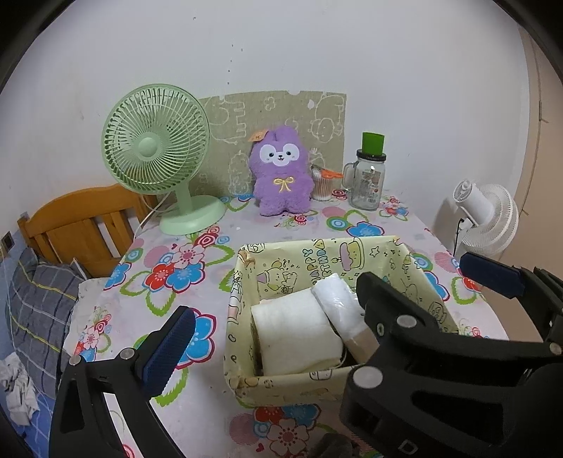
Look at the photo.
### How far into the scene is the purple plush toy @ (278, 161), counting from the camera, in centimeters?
From the lens, the purple plush toy @ (278, 161) is about 45.3 cm away.

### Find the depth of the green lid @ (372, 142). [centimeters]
Looking through the camera, the green lid @ (372, 142) is about 41.0 cm away.

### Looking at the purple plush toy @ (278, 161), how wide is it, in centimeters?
The breadth of the purple plush toy @ (278, 161) is about 12.1 cm.

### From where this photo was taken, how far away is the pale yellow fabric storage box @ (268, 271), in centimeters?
In camera coordinates, the pale yellow fabric storage box @ (268, 271) has a depth of 25.4 cm.

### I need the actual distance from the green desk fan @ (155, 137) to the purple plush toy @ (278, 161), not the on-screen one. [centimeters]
A string stretched from the green desk fan @ (155, 137) to the purple plush toy @ (278, 161) would measure 26.6 cm.

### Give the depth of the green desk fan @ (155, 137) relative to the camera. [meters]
The estimated depth of the green desk fan @ (155, 137) from the camera is 0.278 m.

